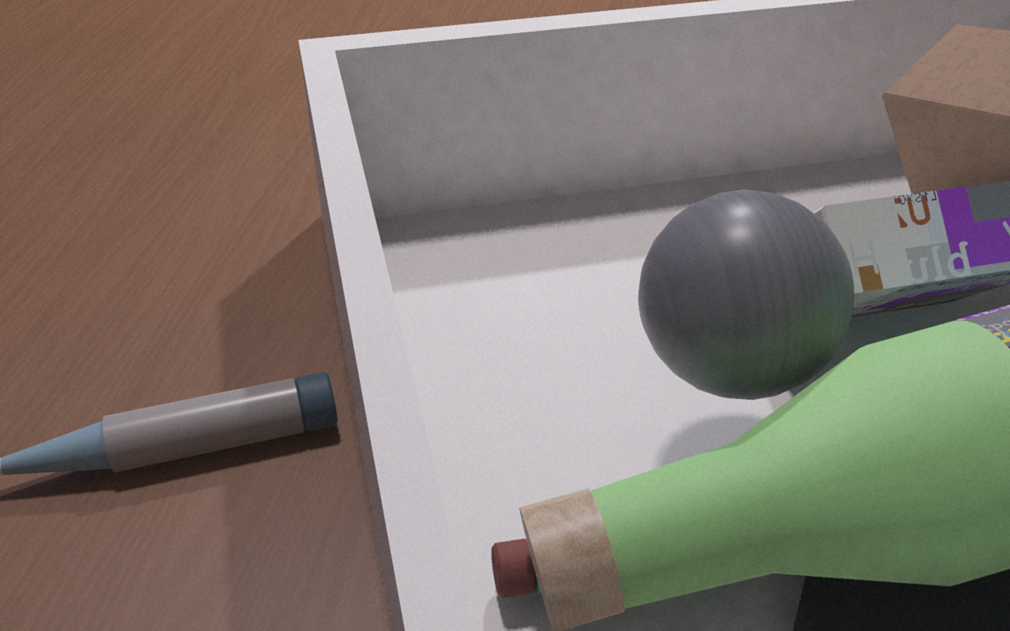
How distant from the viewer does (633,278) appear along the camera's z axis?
38.3 centimetres

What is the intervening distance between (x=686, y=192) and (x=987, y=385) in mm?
211

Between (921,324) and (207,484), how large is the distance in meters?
0.24

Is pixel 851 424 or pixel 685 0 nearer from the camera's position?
pixel 851 424

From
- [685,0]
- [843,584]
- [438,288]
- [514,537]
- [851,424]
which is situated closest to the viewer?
[851,424]

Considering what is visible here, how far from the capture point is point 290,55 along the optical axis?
53.9 centimetres

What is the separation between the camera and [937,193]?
29.7 centimetres

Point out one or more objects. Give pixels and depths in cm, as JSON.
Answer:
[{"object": "ball", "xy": [746, 294], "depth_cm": 25.5}]

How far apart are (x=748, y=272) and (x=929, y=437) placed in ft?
0.19

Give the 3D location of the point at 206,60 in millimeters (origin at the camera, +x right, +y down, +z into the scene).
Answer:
(-153, -131, 535)

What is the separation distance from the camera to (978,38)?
0.34 m

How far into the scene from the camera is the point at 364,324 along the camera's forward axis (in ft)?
0.81

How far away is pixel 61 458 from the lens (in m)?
0.30

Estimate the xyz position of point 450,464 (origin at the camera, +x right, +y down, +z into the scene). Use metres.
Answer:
(-0.016, 0.045, 0.310)

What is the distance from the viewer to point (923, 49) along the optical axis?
1.390 ft

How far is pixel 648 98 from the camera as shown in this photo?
40.9cm

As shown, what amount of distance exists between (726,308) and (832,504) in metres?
0.05
